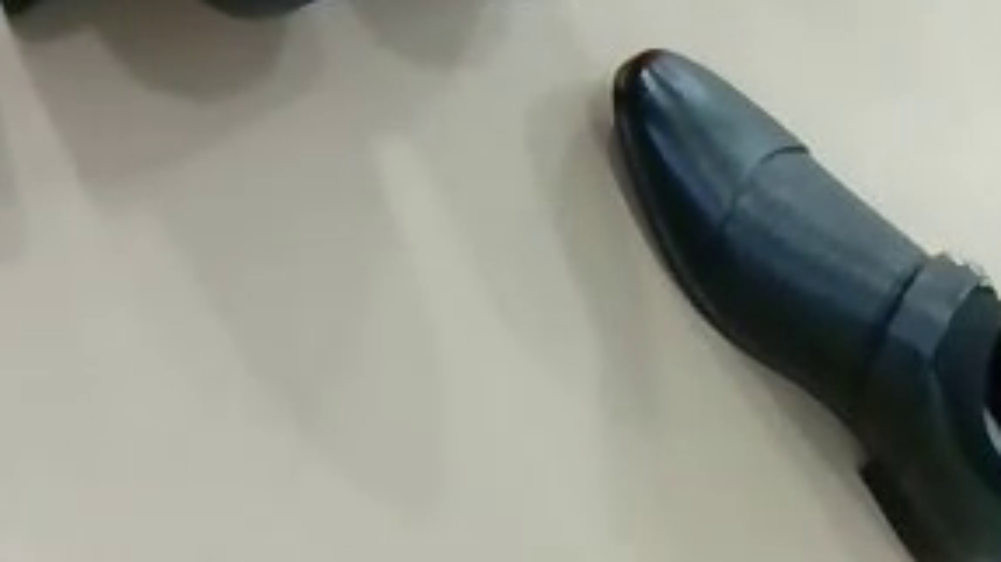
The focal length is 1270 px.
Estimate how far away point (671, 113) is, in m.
0.48
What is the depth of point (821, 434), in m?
0.54
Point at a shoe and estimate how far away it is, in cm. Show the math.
Location: (992, 472)
Endpoints: (777, 372), (919, 248)
Span in pixels = sqrt((919 - 777)^2 + (372 - 248)^2) = 189 px
Real span ≈ 7.5 cm
Depth = focal length * real span / span in pixels = 1270 * 7.5 / 189 = 50.4 cm
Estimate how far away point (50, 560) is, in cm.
38.0
